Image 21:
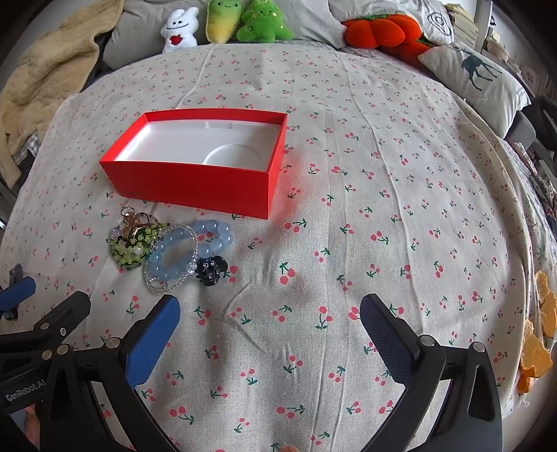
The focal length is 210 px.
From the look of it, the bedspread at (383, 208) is twenty centimetres from the camera.
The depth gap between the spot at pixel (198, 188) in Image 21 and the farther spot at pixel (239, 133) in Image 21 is three centimetres.
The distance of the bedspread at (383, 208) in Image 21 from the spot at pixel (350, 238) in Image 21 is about six centimetres.
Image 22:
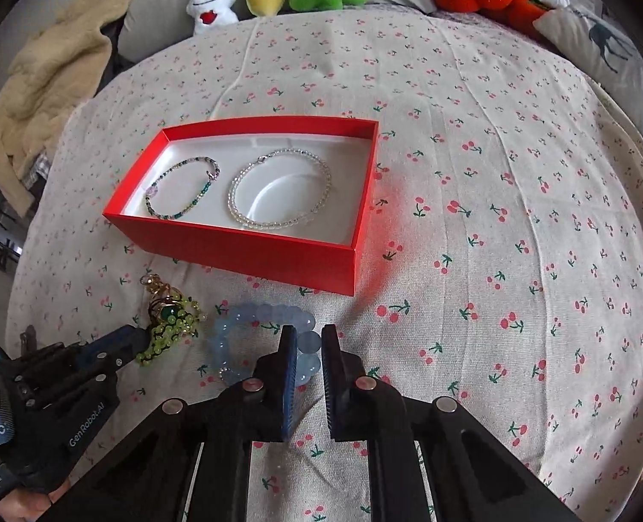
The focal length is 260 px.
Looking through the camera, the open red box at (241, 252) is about thirteen centimetres away.
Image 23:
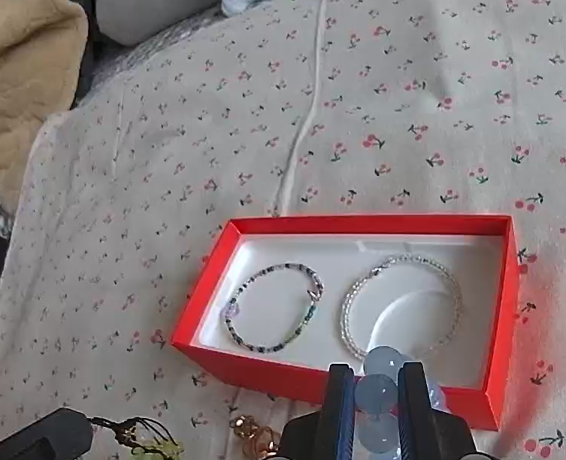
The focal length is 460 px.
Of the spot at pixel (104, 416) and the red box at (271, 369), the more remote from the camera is the spot at pixel (104, 416).
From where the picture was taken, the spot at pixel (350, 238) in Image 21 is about eighteen centimetres away.
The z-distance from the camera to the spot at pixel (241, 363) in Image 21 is thirteen centimetres.
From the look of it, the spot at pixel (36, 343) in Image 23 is forty-five centimetres from the camera.
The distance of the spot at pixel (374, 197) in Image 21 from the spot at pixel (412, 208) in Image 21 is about five centimetres.
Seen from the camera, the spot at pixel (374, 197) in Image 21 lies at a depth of twenty centimetres.
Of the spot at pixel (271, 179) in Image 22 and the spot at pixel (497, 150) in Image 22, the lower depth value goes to the spot at pixel (271, 179) in Image 22.
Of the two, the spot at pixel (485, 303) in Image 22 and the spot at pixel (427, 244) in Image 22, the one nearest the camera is the spot at pixel (485, 303) in Image 22.
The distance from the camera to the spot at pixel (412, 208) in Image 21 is twenty centimetres.
